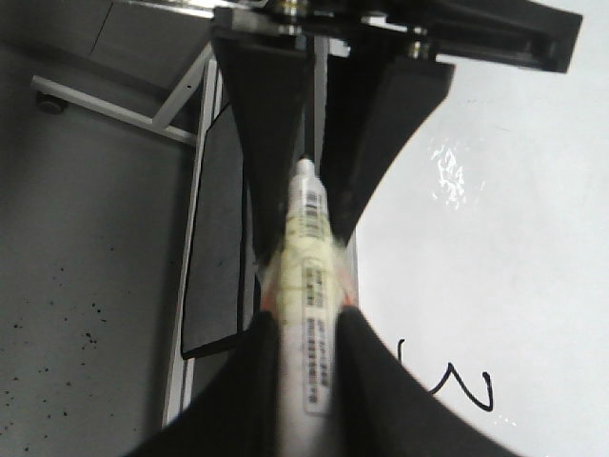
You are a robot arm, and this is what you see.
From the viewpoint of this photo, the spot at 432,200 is 37.2cm away.
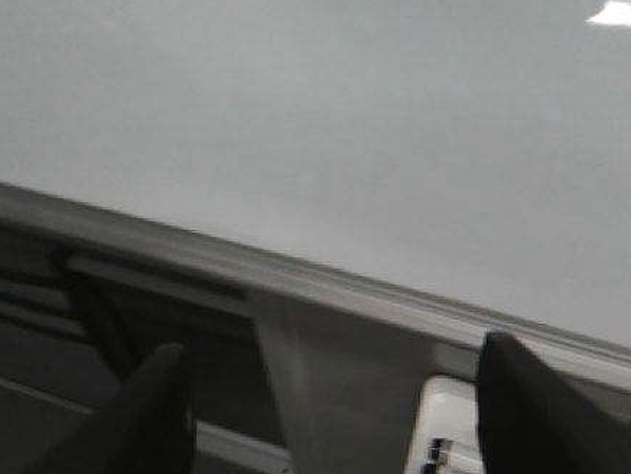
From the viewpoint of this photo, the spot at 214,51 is 29.8cm away.
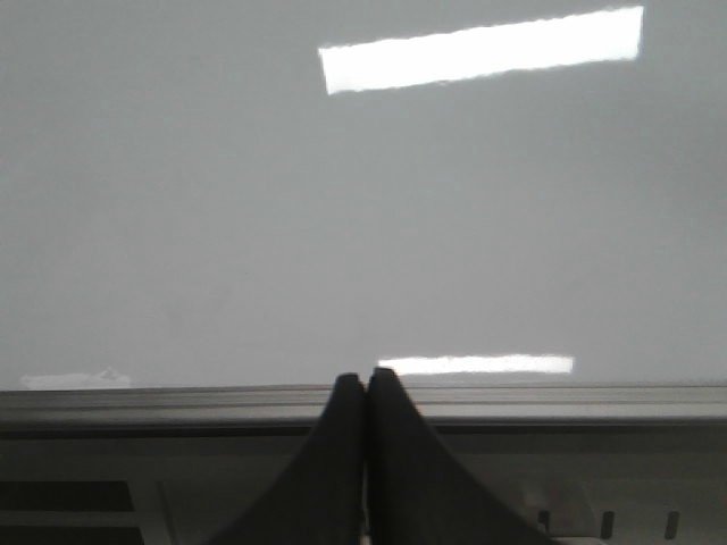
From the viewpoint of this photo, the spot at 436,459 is 8.0cm away.
